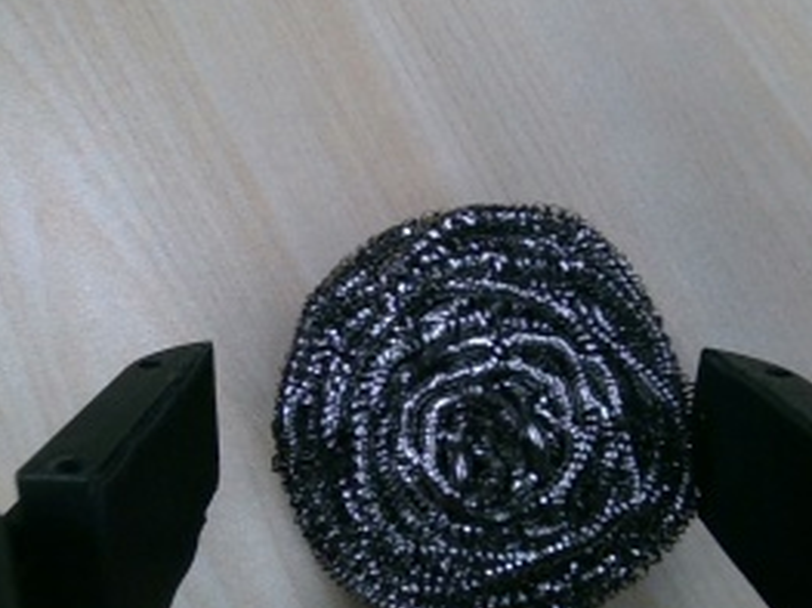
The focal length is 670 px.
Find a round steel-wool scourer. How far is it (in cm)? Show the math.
Location: (483, 461)
Edges: (291, 499), (667, 349)
Span in the image = √((667 − 291)² + (499 − 349)²) = 405 px
Actual span ≈ 5.3 cm
Distance from the camera = focal length × actual span / span in the image = 670 × 5.3 / 405 = 8.8 cm
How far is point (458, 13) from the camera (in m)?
0.127
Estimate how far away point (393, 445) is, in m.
0.084
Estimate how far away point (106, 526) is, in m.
0.063
